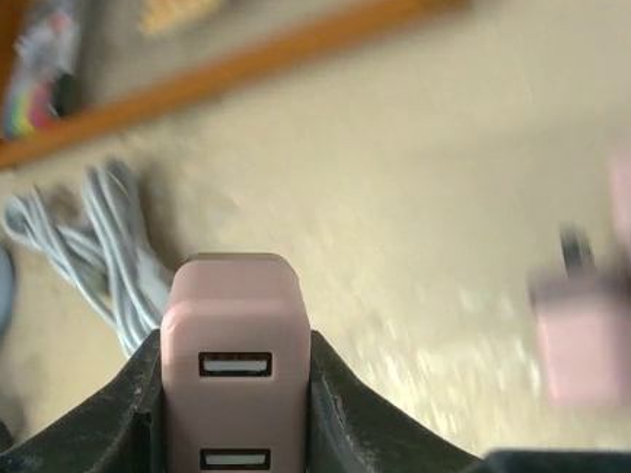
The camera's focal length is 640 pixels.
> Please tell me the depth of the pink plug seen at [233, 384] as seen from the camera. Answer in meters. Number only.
0.106
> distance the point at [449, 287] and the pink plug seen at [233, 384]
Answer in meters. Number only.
0.197
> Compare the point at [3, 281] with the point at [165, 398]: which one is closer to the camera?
point at [165, 398]
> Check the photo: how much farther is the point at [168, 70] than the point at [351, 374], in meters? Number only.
0.356
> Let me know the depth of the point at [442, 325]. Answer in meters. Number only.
0.287
